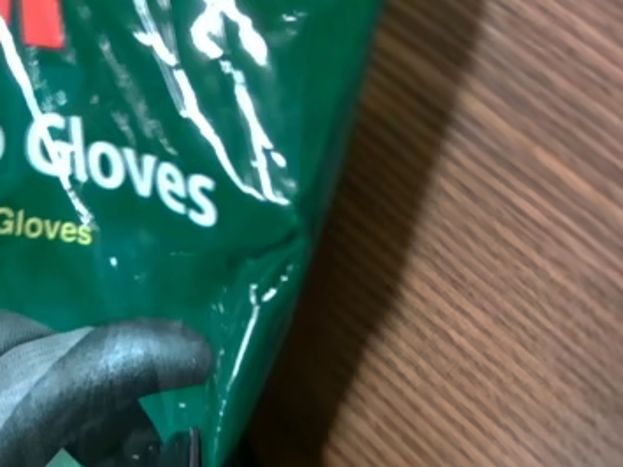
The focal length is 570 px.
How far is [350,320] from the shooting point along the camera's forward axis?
0.096 meters

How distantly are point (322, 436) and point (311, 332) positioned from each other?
0.018 meters

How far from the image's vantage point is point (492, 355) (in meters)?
0.093

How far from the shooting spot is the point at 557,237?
0.299ft

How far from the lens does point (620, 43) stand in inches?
3.52

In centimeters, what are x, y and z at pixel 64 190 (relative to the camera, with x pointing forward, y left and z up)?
(8.1, 3.7, 0.7)

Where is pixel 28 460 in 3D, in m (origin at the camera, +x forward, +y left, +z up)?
(0.077, 0.041, -0.034)

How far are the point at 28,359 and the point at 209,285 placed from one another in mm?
29

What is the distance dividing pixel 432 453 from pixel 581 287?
0.112ft

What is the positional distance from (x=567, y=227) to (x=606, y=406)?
27 mm

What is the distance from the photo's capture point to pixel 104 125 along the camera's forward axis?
8.2cm

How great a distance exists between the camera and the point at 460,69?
93 millimetres

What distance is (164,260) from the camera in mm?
82

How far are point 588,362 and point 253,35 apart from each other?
0.226 feet

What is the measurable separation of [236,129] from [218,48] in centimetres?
1.2

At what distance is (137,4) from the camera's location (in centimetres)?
8.3

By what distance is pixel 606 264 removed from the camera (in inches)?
3.56

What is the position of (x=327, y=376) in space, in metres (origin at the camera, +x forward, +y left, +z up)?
(0.097, -0.002, -0.024)
